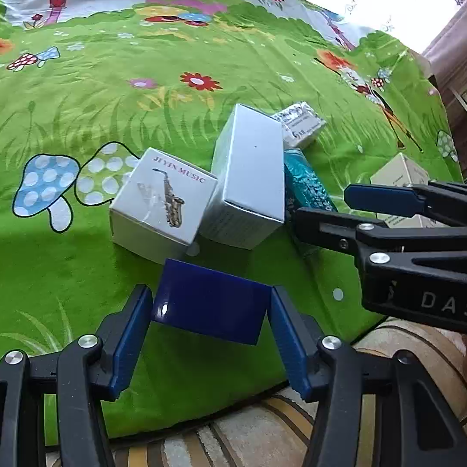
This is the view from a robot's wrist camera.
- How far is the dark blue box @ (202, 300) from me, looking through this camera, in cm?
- Around 10.9 cm.
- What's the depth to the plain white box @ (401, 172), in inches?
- Maybe 7.8 in.
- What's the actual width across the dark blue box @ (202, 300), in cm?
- Approximately 2.8 cm.
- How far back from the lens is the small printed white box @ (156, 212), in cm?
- It's 11.6 cm away.
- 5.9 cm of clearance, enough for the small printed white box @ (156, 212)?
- yes
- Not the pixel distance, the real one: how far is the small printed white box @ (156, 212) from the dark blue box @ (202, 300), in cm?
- Around 4.3 cm.
